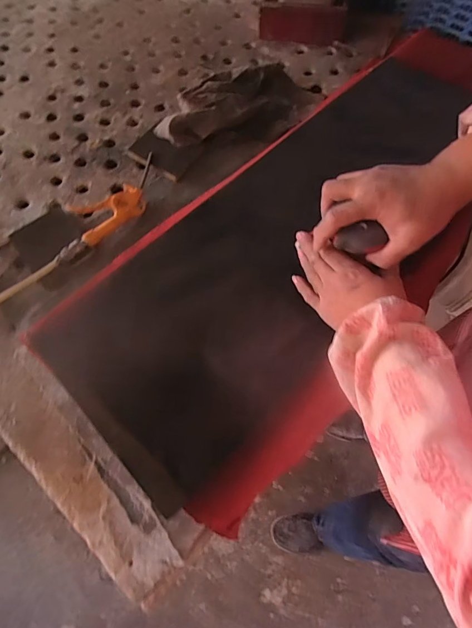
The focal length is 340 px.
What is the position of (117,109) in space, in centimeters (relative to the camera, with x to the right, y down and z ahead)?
(-24.9, -43.2, 71.8)

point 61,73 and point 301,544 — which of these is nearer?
point 61,73

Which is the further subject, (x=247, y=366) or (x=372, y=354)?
(x=247, y=366)

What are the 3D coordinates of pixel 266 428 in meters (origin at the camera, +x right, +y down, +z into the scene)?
(0.038, 0.143, 0.425)

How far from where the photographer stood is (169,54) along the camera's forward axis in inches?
30.73

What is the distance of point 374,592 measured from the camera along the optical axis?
39.01 inches

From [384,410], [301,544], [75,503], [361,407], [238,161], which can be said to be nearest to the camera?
[384,410]

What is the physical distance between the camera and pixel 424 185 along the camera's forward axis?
1.101 feet

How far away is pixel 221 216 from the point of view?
52.5 centimetres

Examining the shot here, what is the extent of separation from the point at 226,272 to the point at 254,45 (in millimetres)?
654

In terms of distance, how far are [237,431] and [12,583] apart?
110.5 cm

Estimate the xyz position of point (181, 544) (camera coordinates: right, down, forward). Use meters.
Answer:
(-0.063, 0.267, 0.393)

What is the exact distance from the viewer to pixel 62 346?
1.439 ft

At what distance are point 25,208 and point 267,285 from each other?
479 mm

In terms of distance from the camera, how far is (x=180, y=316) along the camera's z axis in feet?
1.523

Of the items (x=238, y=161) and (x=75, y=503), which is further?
(x=238, y=161)

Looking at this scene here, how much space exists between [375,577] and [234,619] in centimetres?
43.0

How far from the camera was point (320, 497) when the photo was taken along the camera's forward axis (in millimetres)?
1088

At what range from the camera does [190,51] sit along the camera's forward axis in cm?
78.7

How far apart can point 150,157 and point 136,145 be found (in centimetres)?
3.6

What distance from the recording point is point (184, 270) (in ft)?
1.572

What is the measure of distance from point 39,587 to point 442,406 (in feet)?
4.224

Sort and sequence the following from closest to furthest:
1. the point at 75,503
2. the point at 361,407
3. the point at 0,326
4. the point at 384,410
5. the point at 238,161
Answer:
the point at 384,410, the point at 361,407, the point at 75,503, the point at 0,326, the point at 238,161
